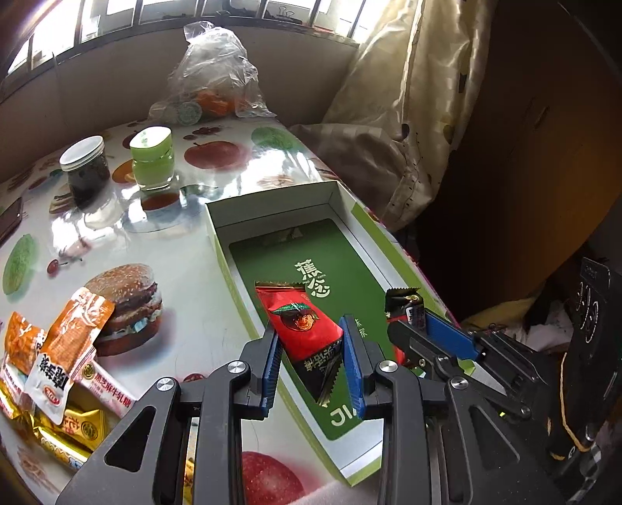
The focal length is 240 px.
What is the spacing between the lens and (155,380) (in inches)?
5.23

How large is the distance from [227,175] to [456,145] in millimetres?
572

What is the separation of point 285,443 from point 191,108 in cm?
49.2

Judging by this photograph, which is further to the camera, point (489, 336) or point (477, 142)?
point (477, 142)

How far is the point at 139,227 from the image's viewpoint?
0.203 m

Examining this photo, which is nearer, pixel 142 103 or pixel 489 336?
pixel 489 336

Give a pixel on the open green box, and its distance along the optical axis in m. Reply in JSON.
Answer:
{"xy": [342, 217], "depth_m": 0.268}

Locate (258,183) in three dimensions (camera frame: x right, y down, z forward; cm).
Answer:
(-6.3, -9.7, 28.3)

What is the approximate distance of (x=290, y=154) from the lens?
340 mm

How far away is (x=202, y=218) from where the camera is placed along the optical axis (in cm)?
23.0

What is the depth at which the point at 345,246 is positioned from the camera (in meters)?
0.250

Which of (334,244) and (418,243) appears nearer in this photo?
(334,244)

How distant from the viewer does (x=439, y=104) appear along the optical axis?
1.404ft

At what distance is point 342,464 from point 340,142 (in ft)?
1.994

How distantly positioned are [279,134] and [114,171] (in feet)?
0.924

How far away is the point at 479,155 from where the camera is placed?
53.2cm

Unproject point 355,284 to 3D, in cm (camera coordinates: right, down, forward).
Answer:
(4.4, 2.3, 22.5)

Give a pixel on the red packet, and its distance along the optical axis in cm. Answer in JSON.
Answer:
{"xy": [303, 322], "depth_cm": 10.4}

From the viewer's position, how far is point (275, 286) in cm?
11.8

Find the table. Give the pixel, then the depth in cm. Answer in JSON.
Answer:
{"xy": [186, 248], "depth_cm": 20.5}
